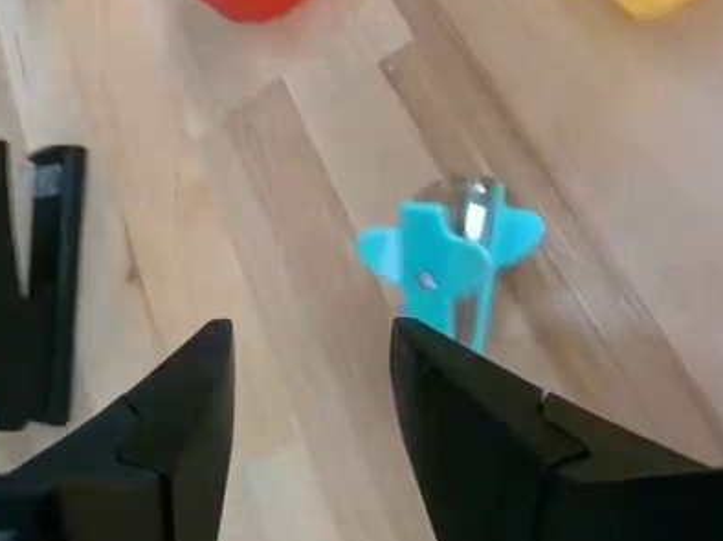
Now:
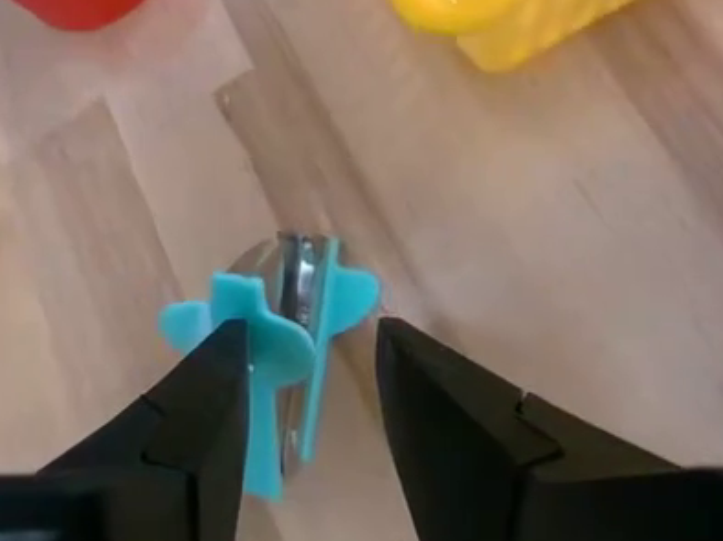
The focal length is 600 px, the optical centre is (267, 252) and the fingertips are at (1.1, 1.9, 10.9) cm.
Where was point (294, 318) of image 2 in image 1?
[469, 241]
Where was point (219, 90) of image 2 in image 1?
[383, 61]
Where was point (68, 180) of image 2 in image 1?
[253, 148]
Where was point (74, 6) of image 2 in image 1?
[254, 2]
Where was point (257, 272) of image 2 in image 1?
[438, 200]
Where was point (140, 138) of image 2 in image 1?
[314, 108]
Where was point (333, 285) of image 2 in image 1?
[501, 223]
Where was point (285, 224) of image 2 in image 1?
[447, 171]
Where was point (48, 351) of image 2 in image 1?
[242, 293]
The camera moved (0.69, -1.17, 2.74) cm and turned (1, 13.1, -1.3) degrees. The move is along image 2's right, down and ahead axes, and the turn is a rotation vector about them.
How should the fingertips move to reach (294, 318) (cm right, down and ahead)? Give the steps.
Same point in image 1: (469, 241)
Lens distortion: small
Corrected for the turn = (469, 241) rotated by (-1, -13.1, 1.3) degrees = (325, 255)
Parallax in y = 255 - 318 = -63 px
Pixels from centre = 255 - 252 = 3 px
Depth = (focal length · move down - pixels from centre · move ahead) / parallax = (600 · (-1.17) - 3 · 2.74) / (-63) = (-702 - 8.22) / (-63) = -710.22 / (-63) = 11.3 cm
Right of the camera = (x - centre x) · depth / focal length = (294 - 267) · 11.3 / 600 = 0.5 cm
Down from the camera = (y - centre y) · depth / focal length = (318 - 252) · 11.3 / 600 = 1.2 cm
From the fingertips = (right, down, depth) - fingertips = (0.5, 1.2, 11.3) - (1.1, 1.9, 10.9) = (-0.6, -0.7, 0.4) cm
Between the fingers? maybe
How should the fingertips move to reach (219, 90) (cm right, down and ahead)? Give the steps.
Same point in image 1: (383, 61)
Lens distortion: small
Corrected for the turn = (383, 61) rotated by (-1, -13.1, 1.3) degrees = (248, 77)
Parallax in x = 248 - 219 = 29 px
Pixels from centre = 248 - 267 = -19 px
Depth = (focal length · move right - pixels from centre · move ahead) / parallax = (600 · 0.69 - (-19) · 2.74) / 29 = (414 - (-52.06)) / 29 = 466.06 / 29 = 16.1 cm
Right of the camera = (x - centre x) · depth / focal length = (219 - 267) · 16.1 / 600 = -1.3 cm
Down from the camera = (y - centre y) · depth / focal length = (90 - 252) · 16.1 / 600 = -4.3 cm
From the fingertips = (right, down, depth) - fingertips = (-1.3, -4.3, 16.1) - (1.1, 1.9, 10.9) = (-2.4, -6.2, 5.2) cm
Between the fingers? no
